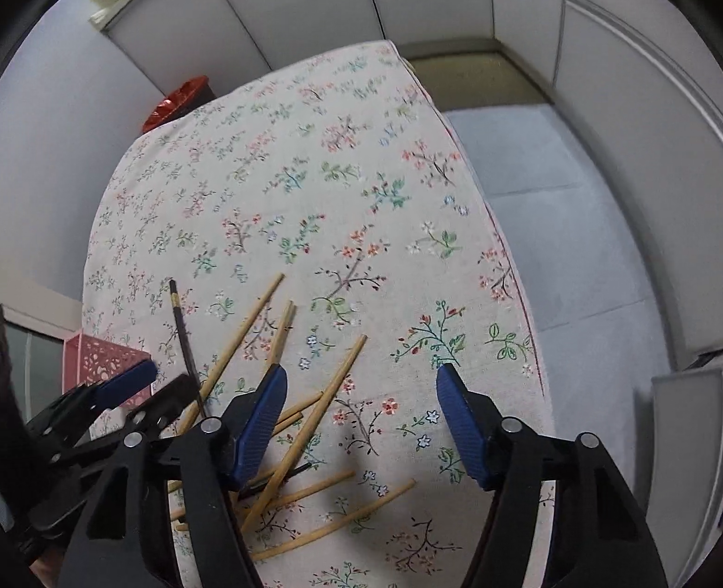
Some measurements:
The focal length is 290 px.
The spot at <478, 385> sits seventeen centimetres from the camera.
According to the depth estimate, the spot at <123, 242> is thirty-four centimetres from the camera.
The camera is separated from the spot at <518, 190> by fifty-three centimetres.
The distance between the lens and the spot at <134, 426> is nine centimetres.
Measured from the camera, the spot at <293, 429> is nineteen centimetres away.
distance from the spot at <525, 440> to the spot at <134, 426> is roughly sixteen centimetres
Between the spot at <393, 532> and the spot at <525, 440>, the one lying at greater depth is the spot at <393, 532>.
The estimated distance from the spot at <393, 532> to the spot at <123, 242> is fifty-three centimetres.
